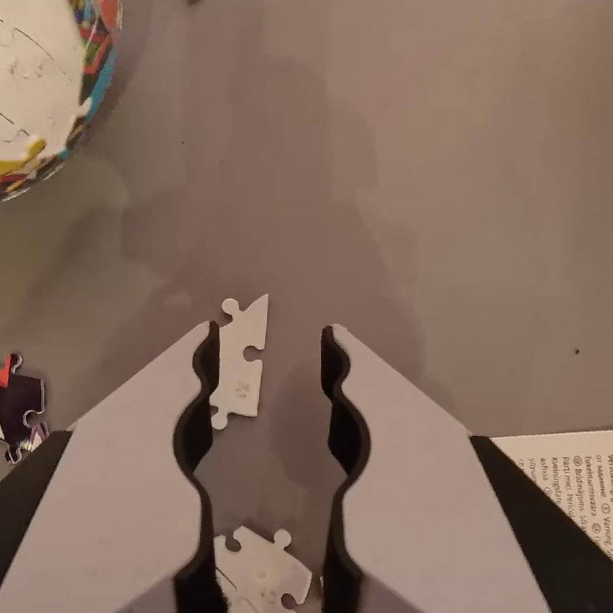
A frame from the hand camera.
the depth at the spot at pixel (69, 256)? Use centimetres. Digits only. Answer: 19.1
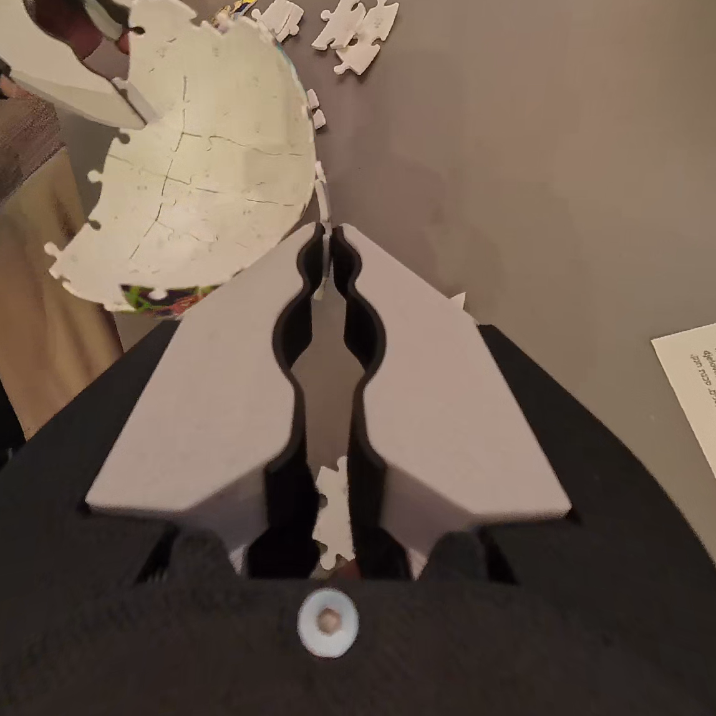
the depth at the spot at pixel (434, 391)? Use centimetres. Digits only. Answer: 8.4
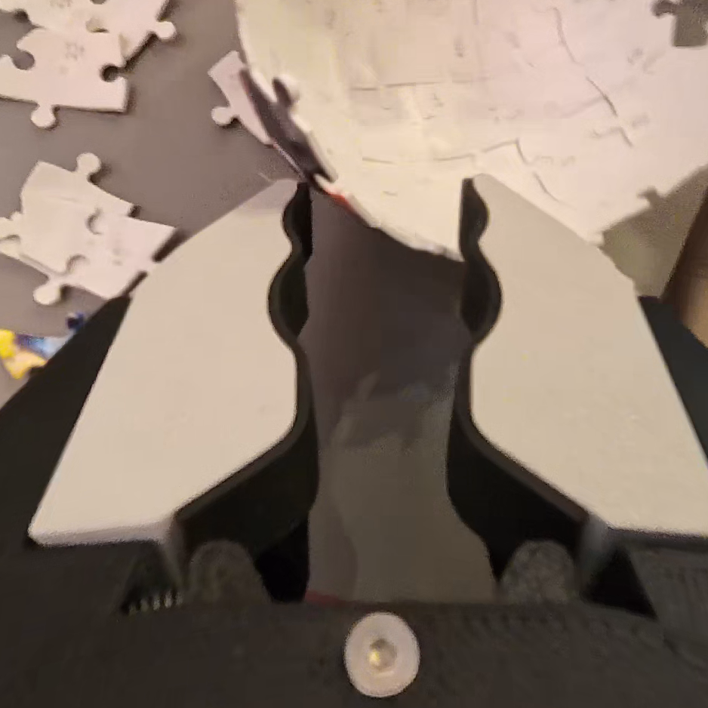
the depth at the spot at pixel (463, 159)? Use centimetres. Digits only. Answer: 15.9
